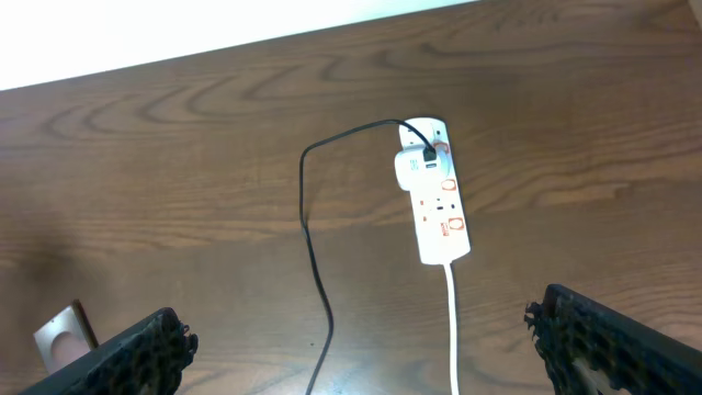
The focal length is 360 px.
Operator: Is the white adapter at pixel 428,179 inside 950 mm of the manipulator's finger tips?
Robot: yes
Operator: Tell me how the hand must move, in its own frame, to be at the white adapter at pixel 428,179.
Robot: right by 103 mm / down by 103 mm / forward by 362 mm
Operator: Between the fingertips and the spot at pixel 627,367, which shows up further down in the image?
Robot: the spot at pixel 627,367
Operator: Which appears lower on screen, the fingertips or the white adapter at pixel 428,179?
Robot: the fingertips
